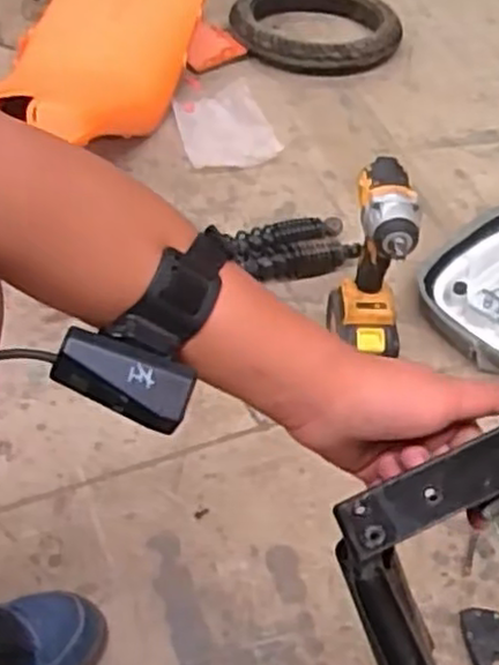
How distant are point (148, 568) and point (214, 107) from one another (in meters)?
0.918

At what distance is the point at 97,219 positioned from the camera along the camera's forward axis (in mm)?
398

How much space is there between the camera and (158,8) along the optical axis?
155.5cm

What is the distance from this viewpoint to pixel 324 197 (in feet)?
4.272

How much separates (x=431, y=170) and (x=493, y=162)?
12.9 cm

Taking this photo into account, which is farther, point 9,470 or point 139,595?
point 9,470

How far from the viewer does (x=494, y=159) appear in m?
1.407

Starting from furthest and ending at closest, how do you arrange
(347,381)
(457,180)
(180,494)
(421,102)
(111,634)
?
1. (421,102)
2. (457,180)
3. (180,494)
4. (111,634)
5. (347,381)

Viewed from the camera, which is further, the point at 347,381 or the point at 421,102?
the point at 421,102

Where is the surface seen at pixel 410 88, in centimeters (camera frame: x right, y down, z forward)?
(33.0, -50.0, 158.8)

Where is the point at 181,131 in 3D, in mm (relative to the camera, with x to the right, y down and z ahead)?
(-121, -364, 1421)

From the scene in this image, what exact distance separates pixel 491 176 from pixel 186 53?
2.066 feet

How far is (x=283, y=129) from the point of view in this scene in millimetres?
1436

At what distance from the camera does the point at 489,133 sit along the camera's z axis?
1460mm

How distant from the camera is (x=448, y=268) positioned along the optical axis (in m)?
1.126

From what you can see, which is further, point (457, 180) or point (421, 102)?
point (421, 102)

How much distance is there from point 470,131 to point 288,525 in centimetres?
93.1

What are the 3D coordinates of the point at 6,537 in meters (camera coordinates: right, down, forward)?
(-0.250, 0.211, 0.826)

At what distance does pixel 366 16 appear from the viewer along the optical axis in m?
1.722

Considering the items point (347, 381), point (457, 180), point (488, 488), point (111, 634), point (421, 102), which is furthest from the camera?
point (421, 102)

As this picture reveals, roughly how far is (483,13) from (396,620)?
1.745 m

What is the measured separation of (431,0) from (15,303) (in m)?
1.311

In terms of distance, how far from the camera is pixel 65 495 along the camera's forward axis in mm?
862
